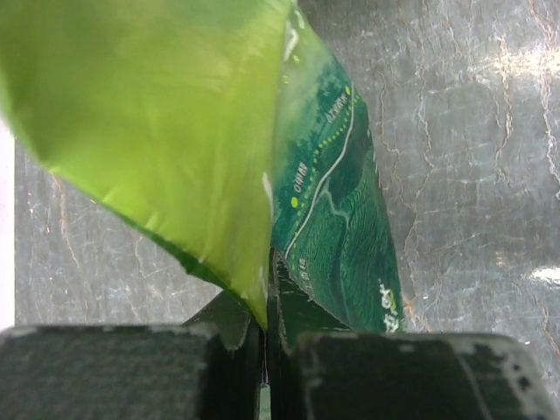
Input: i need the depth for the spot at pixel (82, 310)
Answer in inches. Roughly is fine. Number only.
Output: 20
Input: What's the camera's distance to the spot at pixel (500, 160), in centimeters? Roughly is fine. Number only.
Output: 29
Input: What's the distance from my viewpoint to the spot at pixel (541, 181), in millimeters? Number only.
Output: 283
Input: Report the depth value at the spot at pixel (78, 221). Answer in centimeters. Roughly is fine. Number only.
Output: 51
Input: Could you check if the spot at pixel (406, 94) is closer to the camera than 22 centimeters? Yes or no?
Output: No.
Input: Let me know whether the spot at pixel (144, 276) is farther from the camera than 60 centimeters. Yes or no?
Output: No.
